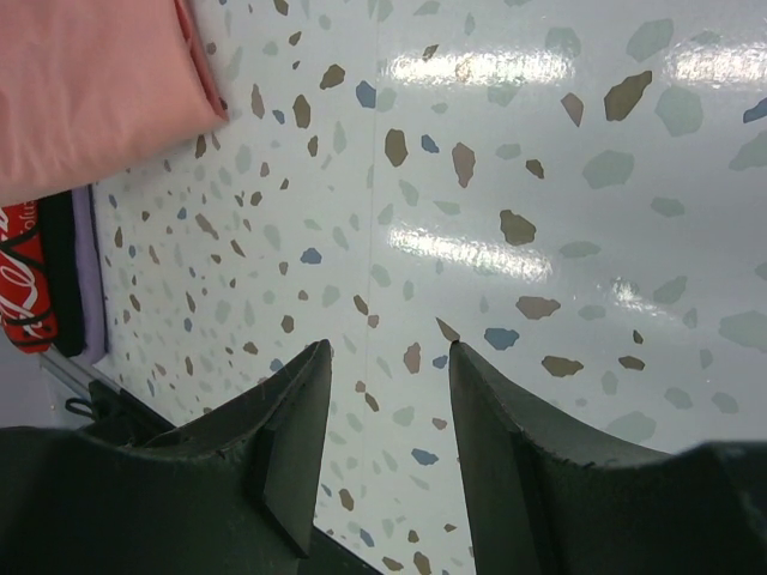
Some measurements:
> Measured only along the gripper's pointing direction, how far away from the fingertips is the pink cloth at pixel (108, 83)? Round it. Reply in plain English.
Moving straight along its axis, the tool tip reaches the level of the pink cloth at pixel (108, 83) after 24 cm.
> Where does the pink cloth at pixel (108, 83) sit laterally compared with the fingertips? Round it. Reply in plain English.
For the fingers to line up with the pink cloth at pixel (108, 83), the hand should shift 20 cm to the left.
